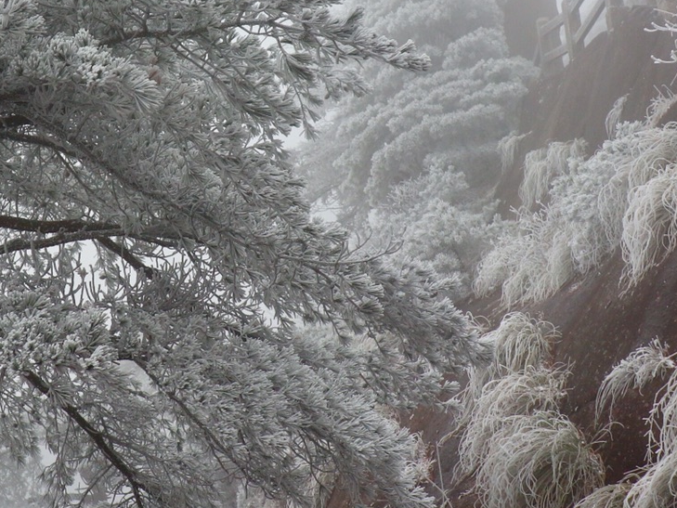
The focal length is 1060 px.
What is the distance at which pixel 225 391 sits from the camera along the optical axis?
5001 millimetres

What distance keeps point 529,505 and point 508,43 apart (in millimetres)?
14170

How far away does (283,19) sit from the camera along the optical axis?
196 inches

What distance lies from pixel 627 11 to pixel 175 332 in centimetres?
1006

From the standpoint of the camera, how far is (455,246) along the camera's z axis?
13.4 meters

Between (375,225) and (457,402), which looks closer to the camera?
(457,402)

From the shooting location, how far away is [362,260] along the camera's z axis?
18.2 ft

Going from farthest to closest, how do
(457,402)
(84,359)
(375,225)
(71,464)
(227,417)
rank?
1. (375,225)
2. (457,402)
3. (71,464)
4. (227,417)
5. (84,359)

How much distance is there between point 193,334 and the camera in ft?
17.3

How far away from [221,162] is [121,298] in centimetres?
115

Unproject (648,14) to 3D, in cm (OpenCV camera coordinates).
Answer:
(357, -284, 1314)

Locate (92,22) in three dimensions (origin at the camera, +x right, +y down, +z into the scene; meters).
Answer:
(-1.20, -1.14, 5.03)

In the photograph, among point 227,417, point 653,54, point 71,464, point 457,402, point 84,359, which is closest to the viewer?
point 84,359

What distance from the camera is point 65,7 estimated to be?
484 cm

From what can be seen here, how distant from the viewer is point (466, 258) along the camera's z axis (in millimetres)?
13547

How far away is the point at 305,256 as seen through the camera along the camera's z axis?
17.8 ft

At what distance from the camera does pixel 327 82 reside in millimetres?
5599

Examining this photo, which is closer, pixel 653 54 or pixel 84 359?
pixel 84 359

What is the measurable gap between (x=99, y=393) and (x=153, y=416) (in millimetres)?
524

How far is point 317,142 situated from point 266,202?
11851mm

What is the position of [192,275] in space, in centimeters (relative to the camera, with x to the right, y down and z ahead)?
(-81, 12, 583)

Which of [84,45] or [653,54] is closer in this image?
[84,45]

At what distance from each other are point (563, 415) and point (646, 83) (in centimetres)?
589
